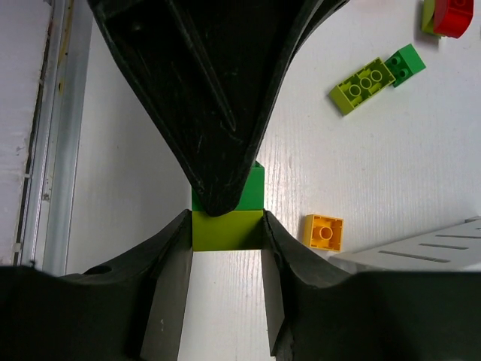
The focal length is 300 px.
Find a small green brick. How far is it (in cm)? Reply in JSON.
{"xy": [406, 64], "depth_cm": 31.2}
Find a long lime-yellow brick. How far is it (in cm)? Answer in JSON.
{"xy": [361, 85], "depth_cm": 32.1}
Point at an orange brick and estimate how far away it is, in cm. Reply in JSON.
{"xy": [323, 232], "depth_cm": 28.7}
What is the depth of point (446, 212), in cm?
32.7
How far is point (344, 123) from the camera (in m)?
0.325
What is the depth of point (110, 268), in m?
0.078
